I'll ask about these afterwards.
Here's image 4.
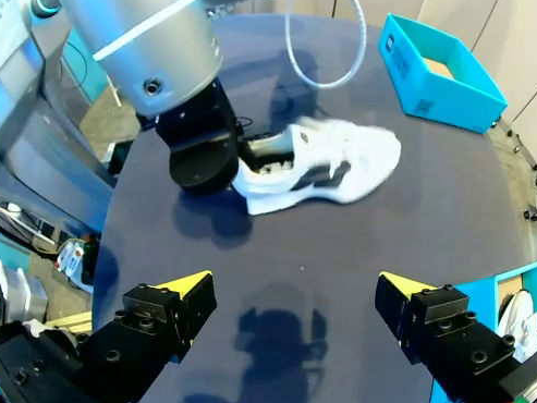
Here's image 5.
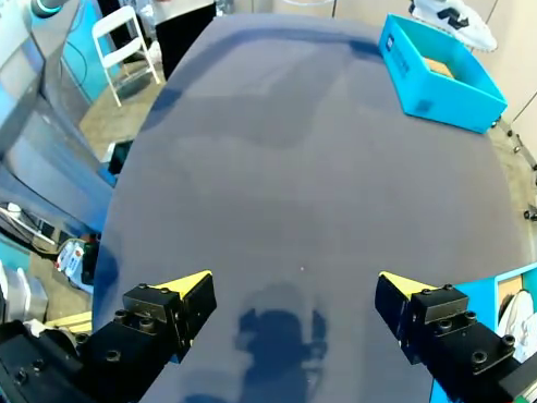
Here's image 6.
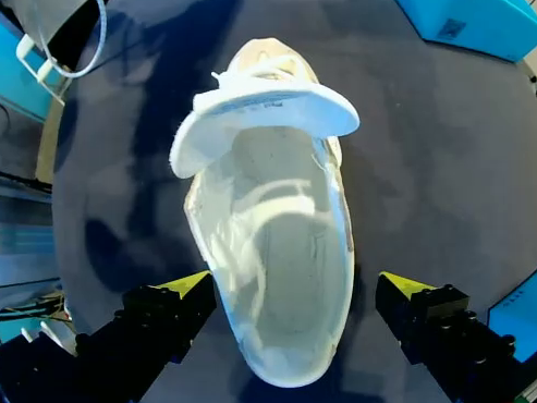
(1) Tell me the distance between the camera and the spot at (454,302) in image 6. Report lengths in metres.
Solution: 0.056
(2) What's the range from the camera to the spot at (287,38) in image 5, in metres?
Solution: 0.614
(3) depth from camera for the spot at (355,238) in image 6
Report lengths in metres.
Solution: 0.212
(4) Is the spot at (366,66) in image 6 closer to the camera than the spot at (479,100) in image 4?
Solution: yes
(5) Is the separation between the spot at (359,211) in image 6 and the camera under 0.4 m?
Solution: yes
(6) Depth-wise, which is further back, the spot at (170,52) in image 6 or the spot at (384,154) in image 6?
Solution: spot at (170,52) in image 6
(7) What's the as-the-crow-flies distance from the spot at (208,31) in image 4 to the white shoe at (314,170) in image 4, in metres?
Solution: 0.223
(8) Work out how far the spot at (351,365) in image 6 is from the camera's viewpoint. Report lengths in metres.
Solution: 0.198
